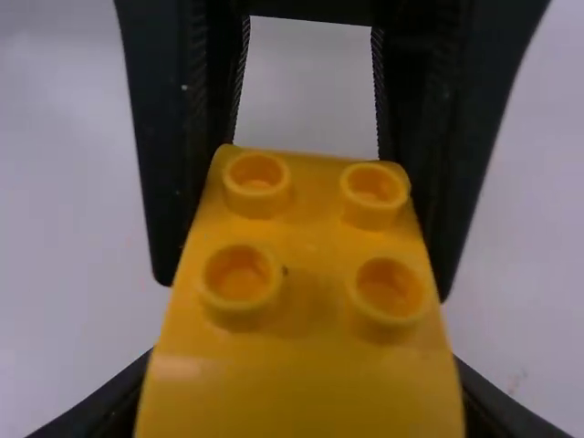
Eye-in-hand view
<question>what in-plane offset gets the end effector aligned with the yellow block in the wrist cam view
Use a full sentence.</question>
<answer>The in-plane displacement between the gripper axis and the yellow block amounts to 1mm right and 41mm up.</answer>
